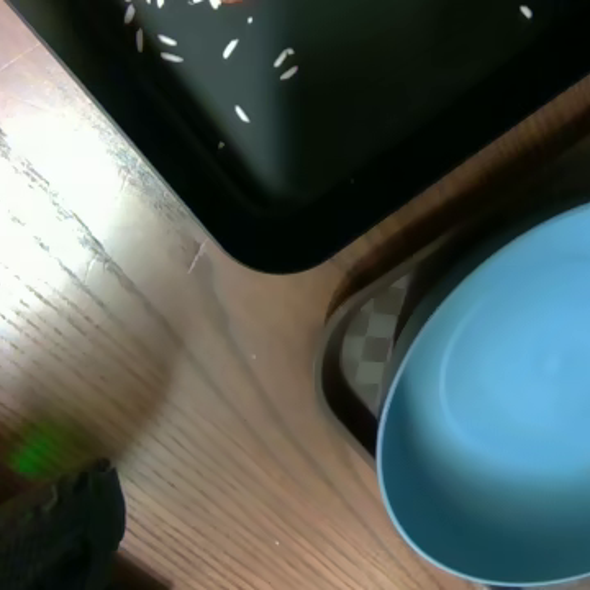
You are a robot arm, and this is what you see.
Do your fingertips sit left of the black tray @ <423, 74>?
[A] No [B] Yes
B
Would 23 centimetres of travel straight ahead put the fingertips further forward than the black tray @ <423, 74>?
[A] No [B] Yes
B
